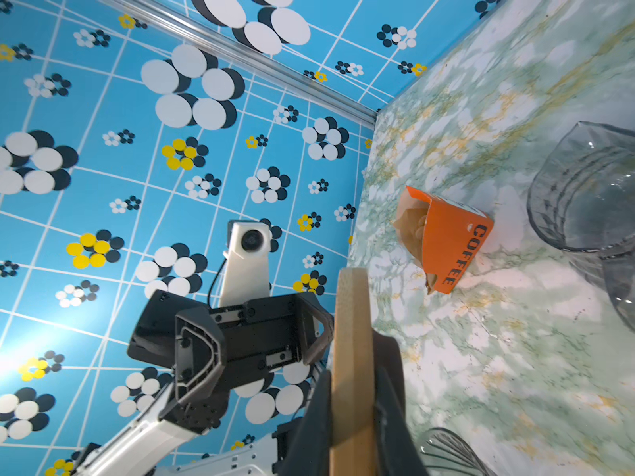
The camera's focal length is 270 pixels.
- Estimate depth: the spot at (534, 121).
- ~29 centimetres
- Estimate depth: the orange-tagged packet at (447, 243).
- ~30 centimetres
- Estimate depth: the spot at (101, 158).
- ~67 centimetres
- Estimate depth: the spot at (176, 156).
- ~71 centimetres
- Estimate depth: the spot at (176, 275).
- ~72 centimetres
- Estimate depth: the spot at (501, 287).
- ~29 centimetres
